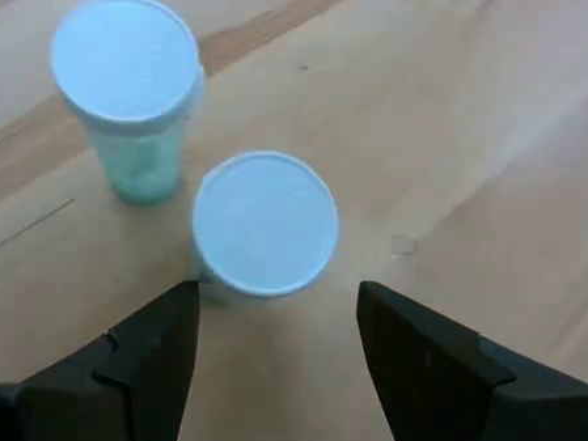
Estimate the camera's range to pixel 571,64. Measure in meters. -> 0.194
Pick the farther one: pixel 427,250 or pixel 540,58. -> pixel 540,58
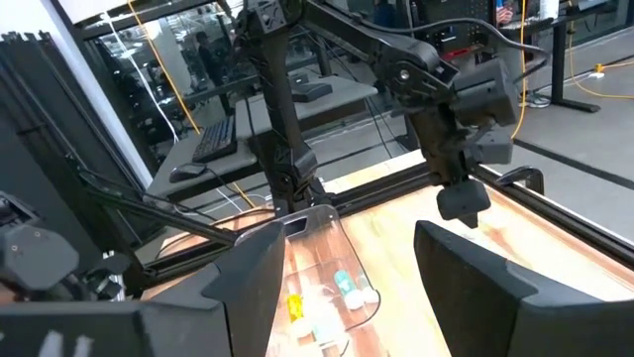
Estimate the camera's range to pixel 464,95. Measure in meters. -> 0.408
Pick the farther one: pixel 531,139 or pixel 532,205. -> pixel 531,139
